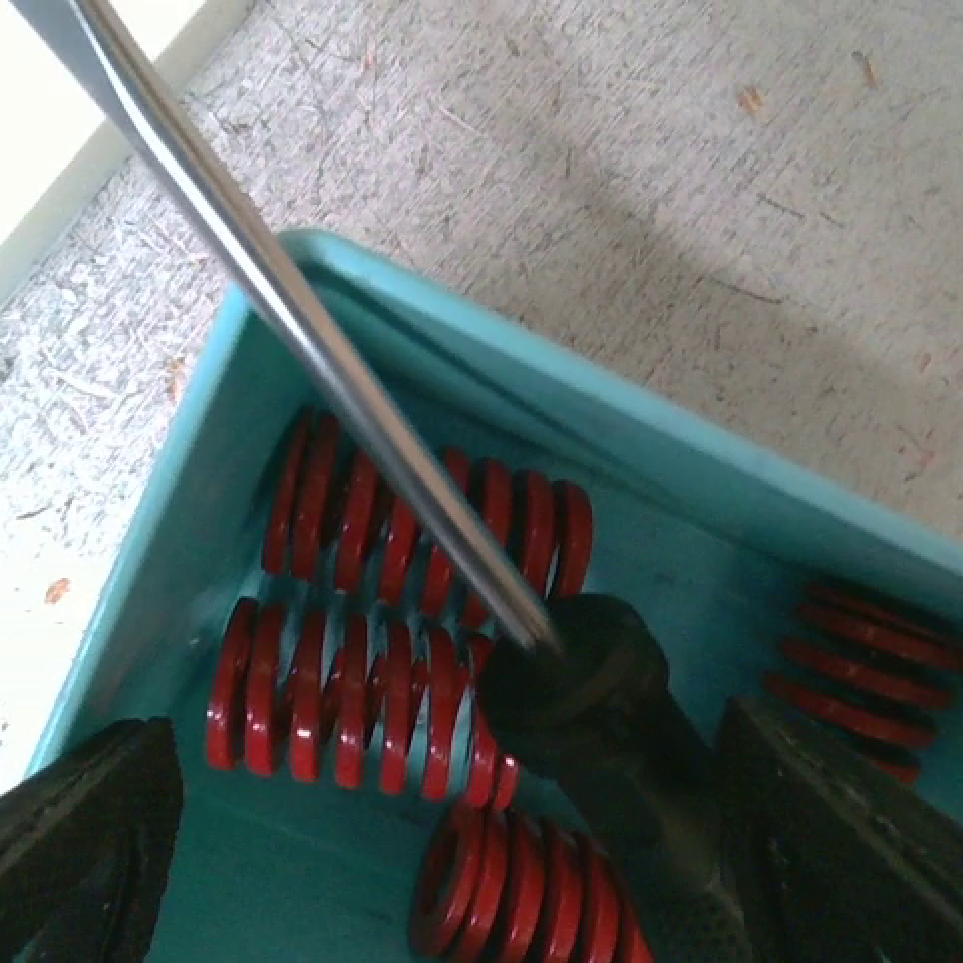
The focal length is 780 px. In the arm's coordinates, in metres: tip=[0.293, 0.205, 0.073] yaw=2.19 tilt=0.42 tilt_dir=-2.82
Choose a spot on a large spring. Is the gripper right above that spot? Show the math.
Large spring: at (514, 887)
Going straight down, the gripper lands at: (410, 663)
Offset right in the picture ≈ 0.018 m
Offset up in the picture ≈ -0.042 m
Picture right, in the arm's axes = (cos(yaw), sin(yaw)) = (cos(2.19), sin(2.19)) = (-0.580, 0.814)
Picture up, in the arm's axes = (-sin(yaw), cos(yaw)) = (-0.814, -0.580)
Move = offset right · picture right + offset up · picture up = 0.018 · (-0.580, 0.814) + (-0.042) · (-0.814, -0.580) = (0.024, 0.039) m
Goal = tip + move = (0.293, 0.205) + (0.024, 0.039) = (0.317, 0.244) m
Length of the move = √(0.024² + 0.039²) = 0.046 m
Lined up (within 0.02 m)? 0.046 ≥ 0.02, so no
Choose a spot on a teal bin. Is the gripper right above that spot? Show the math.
Teal bin: at (317, 857)
Going straight down, the gripper lands at: (410, 663)
Offset right in the picture ≈ -0.017 m
Offset up in the picture ≈ -0.046 m
Picture right, in the arm's axes = (cos(yaw), sin(yaw)) = (cos(2.19), sin(2.19)) = (-0.580, 0.814)
Picture up, in the arm's axes = (-sin(yaw), cos(yaw)) = (-0.814, -0.580)
Move = offset right · picture right + offset up · picture up = -0.017 · (-0.580, 0.814) + (-0.046) · (-0.814, -0.580) = (0.047, 0.013) m
Goal = tip + move = (0.293, 0.205) + (0.047, 0.013) = (0.340, 0.218) m
Length of the move = √(0.047² + 0.013²) = 0.049 m
Lined up (within 0.02 m)? 0.049 ≥ 0.02, so no
